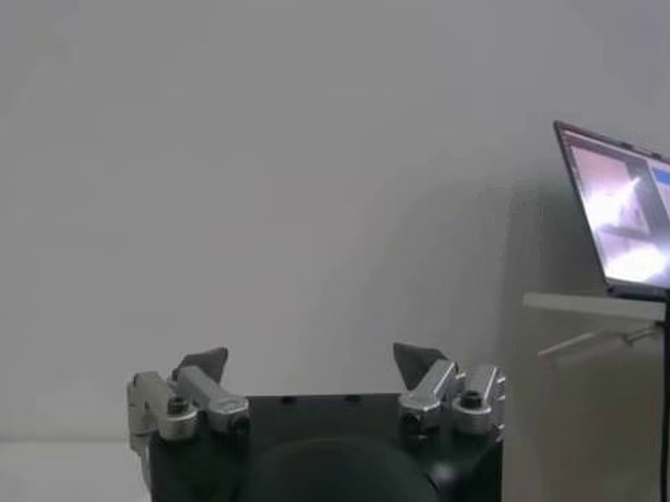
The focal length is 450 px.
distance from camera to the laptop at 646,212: 0.675 meters
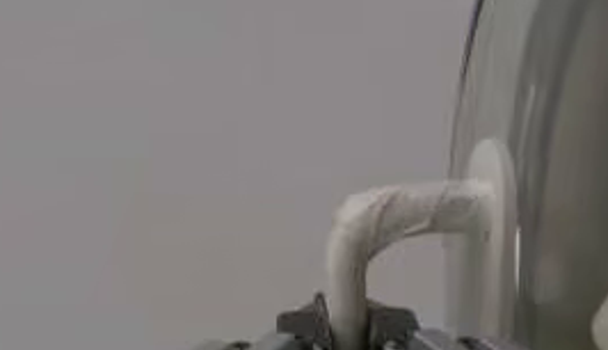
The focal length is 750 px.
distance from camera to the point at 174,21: 0.526 meters
